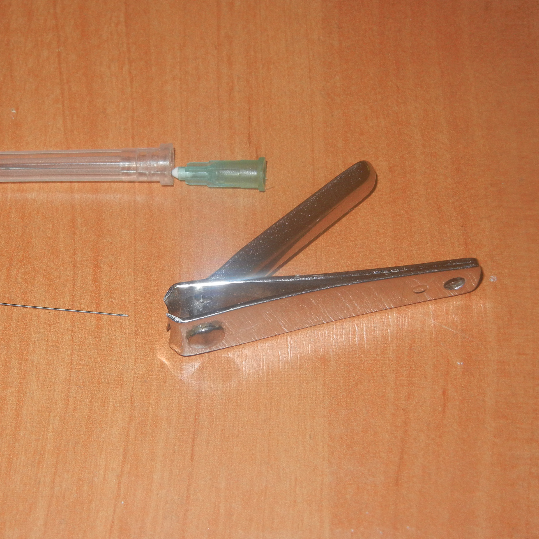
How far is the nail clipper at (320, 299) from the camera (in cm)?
24.8
